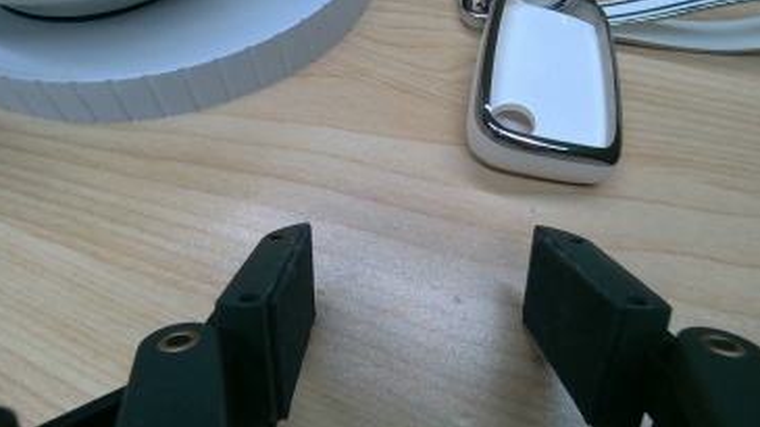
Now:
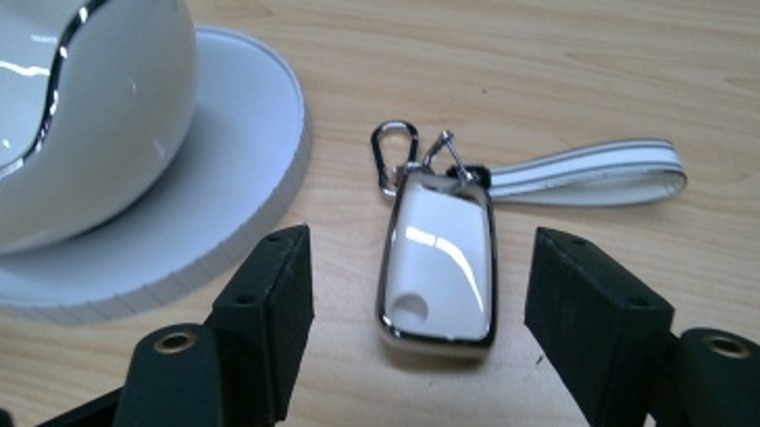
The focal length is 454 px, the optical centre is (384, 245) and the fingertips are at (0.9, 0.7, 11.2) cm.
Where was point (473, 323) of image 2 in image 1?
[593, 137]
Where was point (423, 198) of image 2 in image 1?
[526, 12]
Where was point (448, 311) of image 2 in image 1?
[561, 126]
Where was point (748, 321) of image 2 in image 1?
out of view
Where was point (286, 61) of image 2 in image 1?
out of view
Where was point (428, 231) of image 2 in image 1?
[533, 44]
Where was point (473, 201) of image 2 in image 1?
[585, 19]
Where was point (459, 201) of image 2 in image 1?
[568, 17]
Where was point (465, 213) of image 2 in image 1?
[576, 29]
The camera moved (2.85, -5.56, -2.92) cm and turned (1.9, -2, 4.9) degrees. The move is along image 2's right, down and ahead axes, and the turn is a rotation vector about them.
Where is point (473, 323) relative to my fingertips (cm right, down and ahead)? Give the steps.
Match in image 1: (593, 137)
Lens distortion: small
Corrected for the turn = (593, 137) rotated by (-1.9, 2, -4.9) degrees = (601, 133)
Parallax in y = 133 − 323 = -190 px
Pixels from centre = 133 − 245 = -112 px
Depth = (focal length × move down − pixels from centre × move ahead) / parallax = (454 × (-5.56) − (-112) × (-2.92)) / (-190) = (-2524.24 − 327.04) / (-190) = -2851.28 / (-190) = 15.0 cm
Right of the camera = (x − centre x) × depth / focal length = (473 − 384) × 15.0 / 454 = 2.9 cm
Down from the camera = (y − centre y) × depth / focal length = (323 − 245) × 15.0 / 454 = 2.6 cm
From the fingertips = (right, down, depth) − fingertips = (2.9, 2.6, 15.0) − (0.9, 0.7, 11.2) = (2.0, 1.9, 3.8) cm
If I closed now, would that point be between the fingertips? no
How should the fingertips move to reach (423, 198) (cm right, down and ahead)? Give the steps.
Match in image 1: (526, 12)
Lens distortion: small
Corrected for the turn = (526, 12) rotated by (-1.9, 2, -4.9) degrees = (521, 17)
Parallax in y = 17 − 198 = -181 px
Pixels from centre = 17 − 245 = -228 px
Depth = (focal length × move down − pixels from centre × move ahead) / parallax = (454 × (-5.56) − (-228) × (-2.92)) / (-181) = (-2524.24 − 665.76) / (-181) = -3190 / (-181) = 17.6 cm
Right of the camera = (x − centre x) × depth / focal length = (423 − 384) × 17.6 / 454 = 1.5 cm
Down from the camera = (y − centre y) × depth / focal length = (198 − 245) × 17.6 / 454 = -1.8 cm
From the fingertips = (right, down, depth) − fingertips = (1.5, -1.8, 17.6) − (0.9, 0.7, 11.2) = (0.6, -2.5, 6.4) cm
If I closed now, would that point be between the fingertips? no
